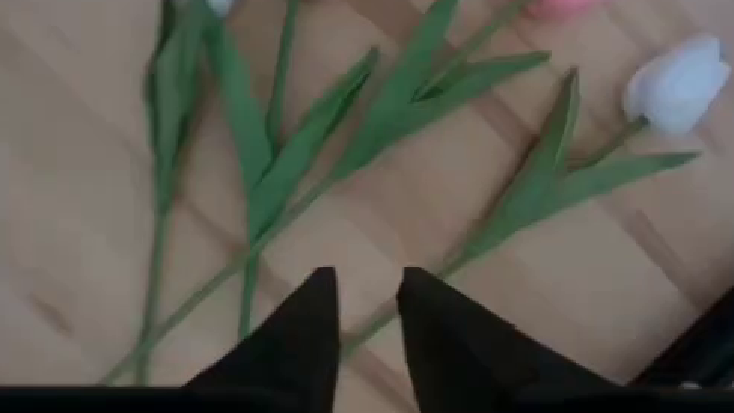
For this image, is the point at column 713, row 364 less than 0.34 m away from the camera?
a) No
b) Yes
b) Yes
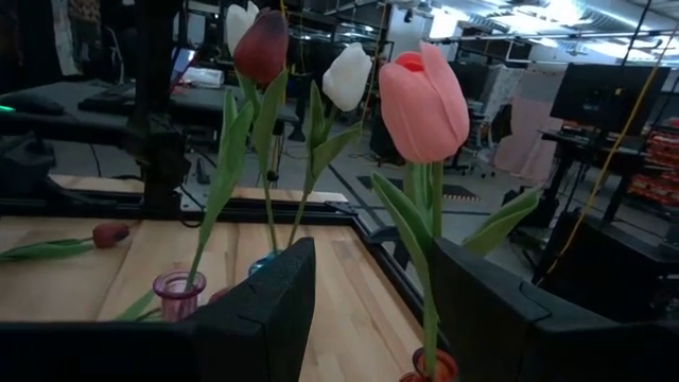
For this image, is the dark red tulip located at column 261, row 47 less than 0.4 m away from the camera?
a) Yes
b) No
a) Yes
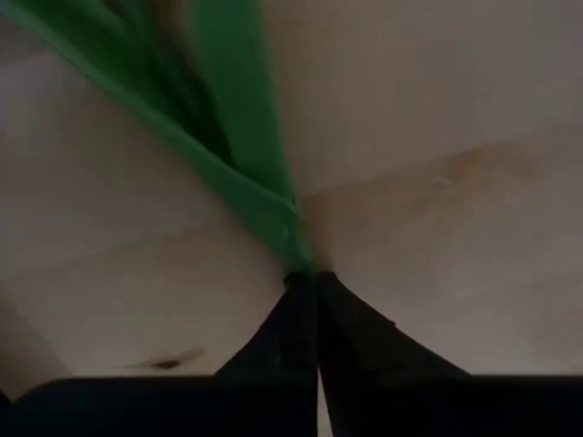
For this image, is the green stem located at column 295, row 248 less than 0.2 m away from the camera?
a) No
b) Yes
b) Yes
